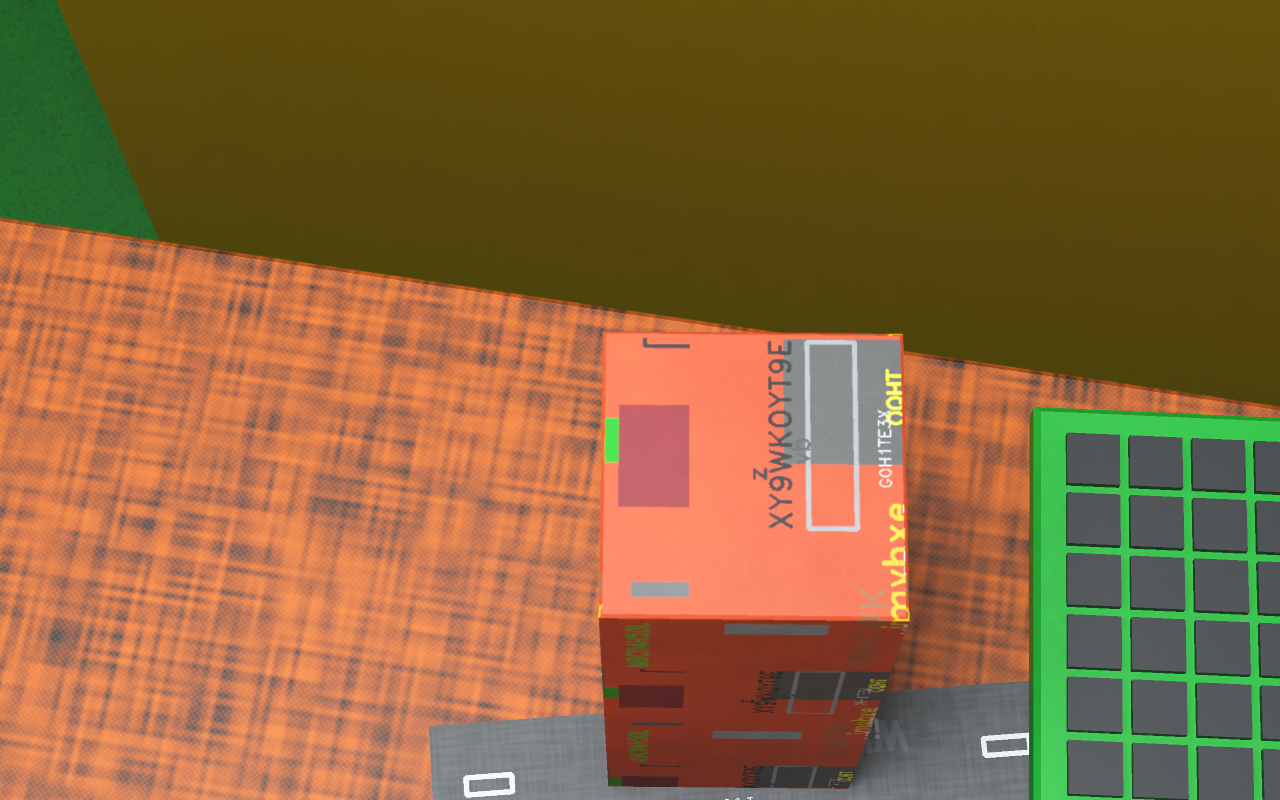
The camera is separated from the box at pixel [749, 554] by 644 millimetres.
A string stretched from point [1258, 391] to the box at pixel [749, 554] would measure 827 millimetres.
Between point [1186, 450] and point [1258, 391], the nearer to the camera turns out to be point [1186, 450].
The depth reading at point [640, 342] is 661 millimetres.
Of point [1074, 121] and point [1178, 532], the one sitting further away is point [1074, 121].
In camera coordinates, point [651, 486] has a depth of 649 millimetres.
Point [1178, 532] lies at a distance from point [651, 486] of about 246 millimetres.
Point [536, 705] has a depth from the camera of 837 millimetres.
